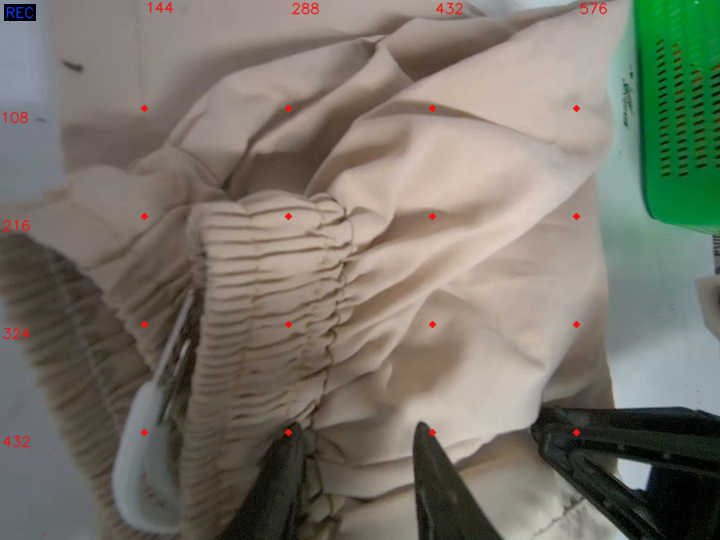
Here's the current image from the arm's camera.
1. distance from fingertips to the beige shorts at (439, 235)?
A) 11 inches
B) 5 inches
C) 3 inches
C
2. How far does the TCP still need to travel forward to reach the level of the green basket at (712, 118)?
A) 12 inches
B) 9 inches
B
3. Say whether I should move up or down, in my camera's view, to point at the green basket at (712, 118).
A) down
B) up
B
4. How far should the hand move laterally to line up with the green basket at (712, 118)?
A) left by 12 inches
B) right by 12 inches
B
